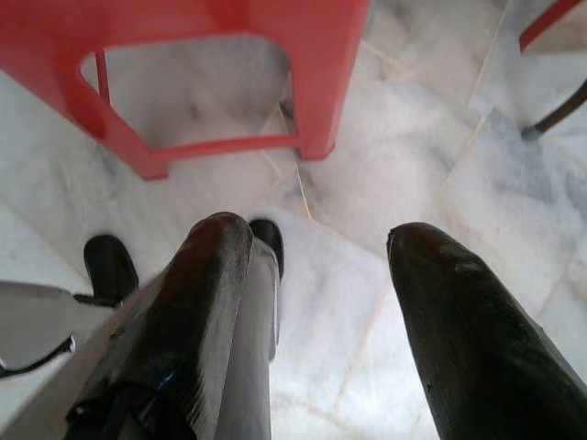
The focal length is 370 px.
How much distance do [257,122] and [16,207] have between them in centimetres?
44.2

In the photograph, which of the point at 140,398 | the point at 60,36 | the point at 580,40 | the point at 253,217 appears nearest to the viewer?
the point at 140,398

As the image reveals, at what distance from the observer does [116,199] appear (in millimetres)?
644

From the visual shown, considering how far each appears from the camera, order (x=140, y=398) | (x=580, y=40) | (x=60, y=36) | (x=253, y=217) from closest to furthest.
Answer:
(x=140, y=398) < (x=60, y=36) < (x=580, y=40) < (x=253, y=217)

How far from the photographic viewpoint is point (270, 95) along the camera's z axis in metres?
0.649

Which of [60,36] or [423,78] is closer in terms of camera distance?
[60,36]

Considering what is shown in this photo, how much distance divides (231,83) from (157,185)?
22.0 centimetres

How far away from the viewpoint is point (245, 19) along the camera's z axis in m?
0.225

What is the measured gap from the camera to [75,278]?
2.117 ft

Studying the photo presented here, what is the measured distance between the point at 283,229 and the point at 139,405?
22.97 inches

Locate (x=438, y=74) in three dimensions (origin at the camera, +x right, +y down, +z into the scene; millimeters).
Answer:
(270, -258, 668)

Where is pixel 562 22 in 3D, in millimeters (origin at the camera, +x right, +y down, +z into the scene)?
(268, -191, 361)

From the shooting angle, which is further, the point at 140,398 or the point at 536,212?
the point at 536,212

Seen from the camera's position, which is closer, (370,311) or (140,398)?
(140,398)

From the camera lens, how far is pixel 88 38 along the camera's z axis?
228mm

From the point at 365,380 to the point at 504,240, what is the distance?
0.362m

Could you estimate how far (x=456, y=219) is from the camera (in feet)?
2.196

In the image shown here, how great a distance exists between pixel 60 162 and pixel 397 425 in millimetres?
758

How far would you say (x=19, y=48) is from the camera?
9.11 inches

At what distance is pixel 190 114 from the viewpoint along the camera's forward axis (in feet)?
2.114

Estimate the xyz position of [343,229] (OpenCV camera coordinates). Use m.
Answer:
(0.094, 0.023, 0.657)

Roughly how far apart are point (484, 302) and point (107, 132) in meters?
0.416

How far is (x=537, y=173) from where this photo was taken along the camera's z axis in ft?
2.224
